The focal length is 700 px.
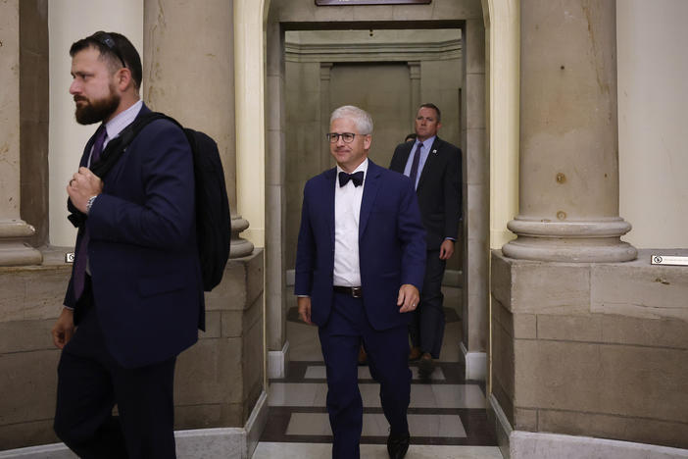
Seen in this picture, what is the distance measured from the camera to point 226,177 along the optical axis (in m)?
4.17

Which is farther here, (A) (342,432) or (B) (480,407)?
(B) (480,407)

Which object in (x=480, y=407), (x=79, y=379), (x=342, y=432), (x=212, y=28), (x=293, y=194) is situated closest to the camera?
(x=79, y=379)

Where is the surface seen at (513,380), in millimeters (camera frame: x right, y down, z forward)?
(916, 815, 3771)

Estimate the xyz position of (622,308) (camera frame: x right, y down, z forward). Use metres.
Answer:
(1.44, 0.41, 3.59)

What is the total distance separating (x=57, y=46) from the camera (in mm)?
4609

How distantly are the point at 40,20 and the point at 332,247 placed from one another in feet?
8.55

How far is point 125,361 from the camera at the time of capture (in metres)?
2.14

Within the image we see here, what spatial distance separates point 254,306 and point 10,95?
1791 mm

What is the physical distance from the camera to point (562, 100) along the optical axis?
3.86 m

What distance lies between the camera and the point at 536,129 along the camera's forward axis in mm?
3932

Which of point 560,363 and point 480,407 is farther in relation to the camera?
point 480,407

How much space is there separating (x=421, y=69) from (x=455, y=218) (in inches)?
233

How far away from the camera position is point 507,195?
180 inches

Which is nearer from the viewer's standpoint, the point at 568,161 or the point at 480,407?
the point at 568,161

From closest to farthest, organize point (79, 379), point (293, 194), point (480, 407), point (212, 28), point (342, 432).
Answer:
point (79, 379) → point (342, 432) → point (212, 28) → point (480, 407) → point (293, 194)

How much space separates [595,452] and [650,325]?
2.39 feet

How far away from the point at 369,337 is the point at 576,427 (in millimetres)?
1232

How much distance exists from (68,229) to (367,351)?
233cm

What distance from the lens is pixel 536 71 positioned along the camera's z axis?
12.9ft

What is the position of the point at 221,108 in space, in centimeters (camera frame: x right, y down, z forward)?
(-71, -71, 408)

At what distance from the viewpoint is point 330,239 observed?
3434 millimetres

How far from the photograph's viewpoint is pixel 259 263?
14.2 feet
